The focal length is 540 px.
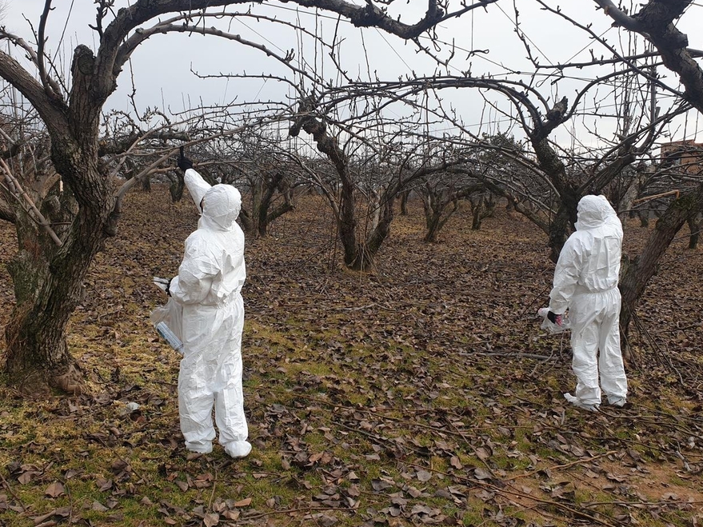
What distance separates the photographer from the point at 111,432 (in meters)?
3.84

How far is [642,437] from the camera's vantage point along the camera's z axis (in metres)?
4.56

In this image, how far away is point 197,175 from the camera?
384 cm

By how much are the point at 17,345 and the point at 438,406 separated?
11.6ft

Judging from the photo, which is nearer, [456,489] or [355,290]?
[456,489]

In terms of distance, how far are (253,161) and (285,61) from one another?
3.89 m

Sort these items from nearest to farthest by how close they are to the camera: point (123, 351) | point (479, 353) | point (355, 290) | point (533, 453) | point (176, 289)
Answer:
point (176, 289)
point (533, 453)
point (123, 351)
point (479, 353)
point (355, 290)

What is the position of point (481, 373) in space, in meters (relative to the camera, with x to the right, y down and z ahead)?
(1.39, 1.18, 5.80)

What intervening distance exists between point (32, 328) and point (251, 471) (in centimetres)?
208

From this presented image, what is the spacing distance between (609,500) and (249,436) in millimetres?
2549

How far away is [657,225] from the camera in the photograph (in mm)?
5836

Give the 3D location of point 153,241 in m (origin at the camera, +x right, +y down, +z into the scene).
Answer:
(-4.44, -0.48, 11.92)

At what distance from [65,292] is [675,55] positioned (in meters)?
4.32

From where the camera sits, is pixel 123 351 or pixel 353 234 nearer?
pixel 123 351

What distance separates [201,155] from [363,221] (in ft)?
23.3

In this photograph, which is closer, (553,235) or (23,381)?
(23,381)

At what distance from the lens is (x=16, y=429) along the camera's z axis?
12.2 ft

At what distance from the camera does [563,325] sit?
5262 millimetres

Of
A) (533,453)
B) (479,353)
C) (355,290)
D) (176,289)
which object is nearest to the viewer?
(176,289)

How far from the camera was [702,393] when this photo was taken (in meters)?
5.48

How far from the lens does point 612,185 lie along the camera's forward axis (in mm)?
6963

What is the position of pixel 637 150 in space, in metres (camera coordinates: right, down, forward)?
(2.15, -0.84, 4.10)

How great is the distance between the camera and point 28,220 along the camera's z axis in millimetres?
5212
